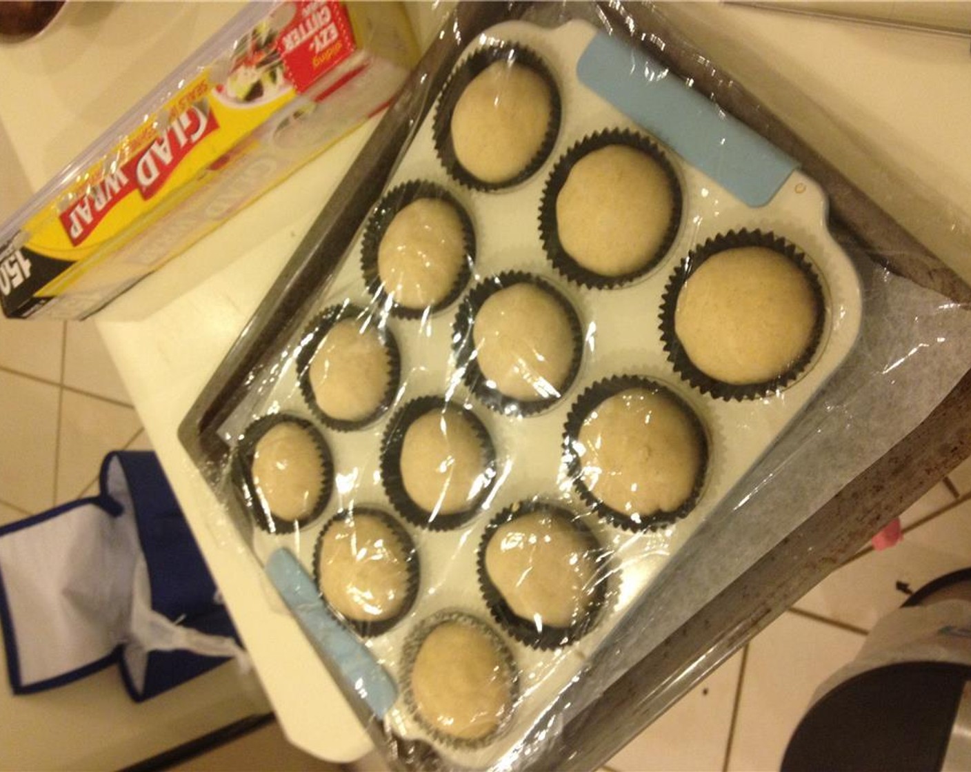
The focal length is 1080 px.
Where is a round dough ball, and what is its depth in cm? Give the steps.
Position in the image: (746, 315)
Endpoints: (683, 346), (809, 284)
Apparent size = √((809 - 683)² + (346 - 284)²) = 140 px
Physical size ≈ 5.7 cm
Depth = focal length · physical size / apparent size = 1080 · 5.7 / 140 = 44.0 cm
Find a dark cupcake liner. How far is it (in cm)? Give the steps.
Position in the image: (673, 304)
Endpoints: (709, 393), (764, 232)
Apparent size = √((764 - 709)² + (393 - 232)²) = 170 px
Physical size ≈ 7.0 cm
Depth = focal length · physical size / apparent size = 1080 · 7.0 / 170 = 44.5 cm
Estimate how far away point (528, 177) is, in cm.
49.0
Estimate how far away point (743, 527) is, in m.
0.447
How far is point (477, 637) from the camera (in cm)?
49.6
